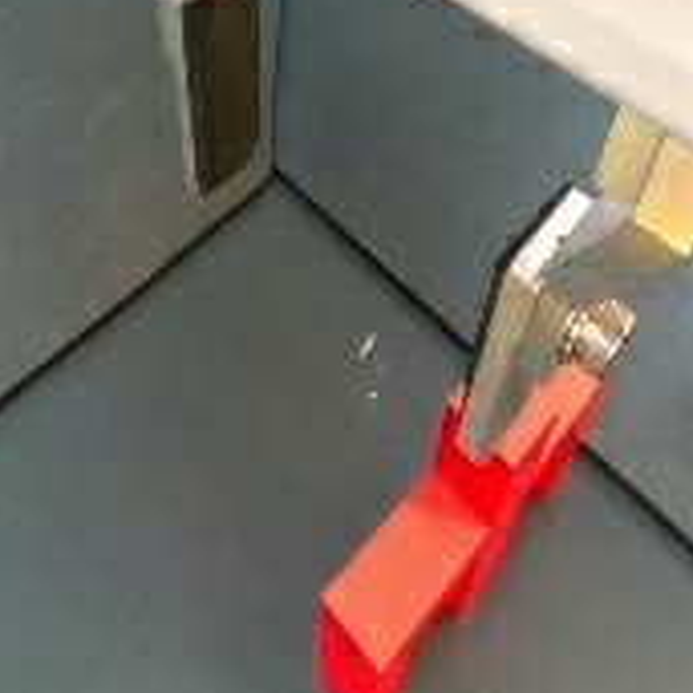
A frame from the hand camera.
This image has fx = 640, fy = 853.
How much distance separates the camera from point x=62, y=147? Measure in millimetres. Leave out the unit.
358

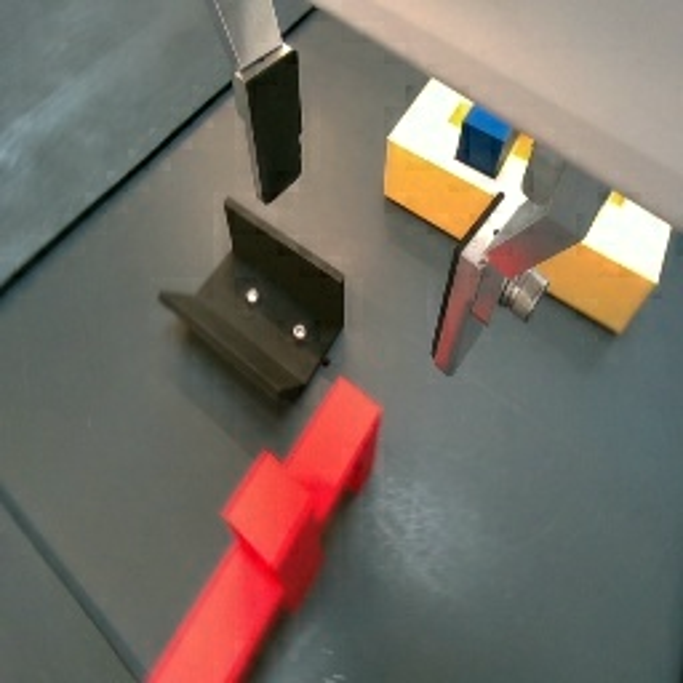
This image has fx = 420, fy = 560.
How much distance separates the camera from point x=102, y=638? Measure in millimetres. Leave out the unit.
247

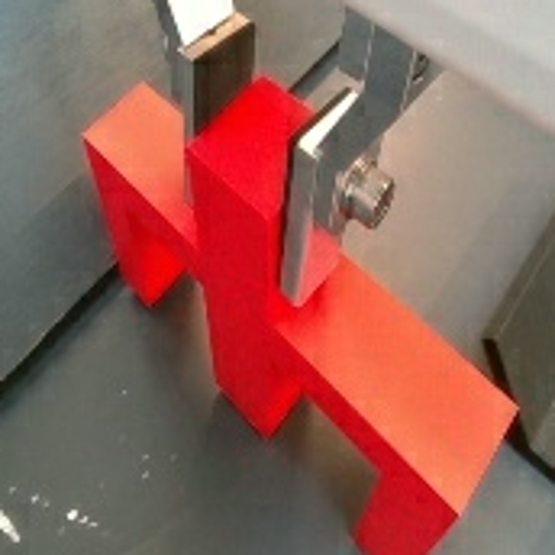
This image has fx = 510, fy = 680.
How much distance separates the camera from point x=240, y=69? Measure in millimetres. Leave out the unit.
150

